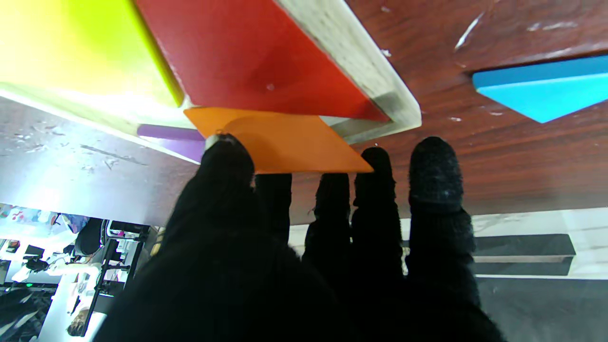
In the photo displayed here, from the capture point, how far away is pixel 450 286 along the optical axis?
0.305 feet

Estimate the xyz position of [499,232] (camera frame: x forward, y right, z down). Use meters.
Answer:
(0.359, 0.270, 0.092)

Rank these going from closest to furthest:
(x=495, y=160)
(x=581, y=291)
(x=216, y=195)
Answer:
(x=216, y=195) → (x=495, y=160) → (x=581, y=291)

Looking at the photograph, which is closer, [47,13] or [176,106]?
[47,13]

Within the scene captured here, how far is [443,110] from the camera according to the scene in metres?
0.138

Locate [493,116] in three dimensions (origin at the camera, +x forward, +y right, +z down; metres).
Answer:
(0.142, 0.103, -0.028)

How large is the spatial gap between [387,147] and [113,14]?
0.529ft

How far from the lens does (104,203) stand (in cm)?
43.8

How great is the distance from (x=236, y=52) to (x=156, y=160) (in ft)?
0.604

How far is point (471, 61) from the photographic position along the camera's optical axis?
0.106 meters

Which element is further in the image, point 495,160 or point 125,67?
point 495,160

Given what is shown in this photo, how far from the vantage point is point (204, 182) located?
3.12 inches

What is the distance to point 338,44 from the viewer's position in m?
0.091

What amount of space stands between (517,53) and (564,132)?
0.302 feet

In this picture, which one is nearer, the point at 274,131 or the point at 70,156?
the point at 274,131

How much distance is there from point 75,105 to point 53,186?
308 mm

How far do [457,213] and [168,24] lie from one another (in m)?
0.124

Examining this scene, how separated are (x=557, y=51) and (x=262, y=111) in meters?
0.122

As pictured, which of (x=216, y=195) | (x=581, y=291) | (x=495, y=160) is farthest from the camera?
(x=581, y=291)

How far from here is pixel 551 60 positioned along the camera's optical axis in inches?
4.01

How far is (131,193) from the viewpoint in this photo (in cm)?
35.9

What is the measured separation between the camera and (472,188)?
255 millimetres

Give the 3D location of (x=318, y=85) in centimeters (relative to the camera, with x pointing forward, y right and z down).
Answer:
(11.0, 0.5, -3.5)
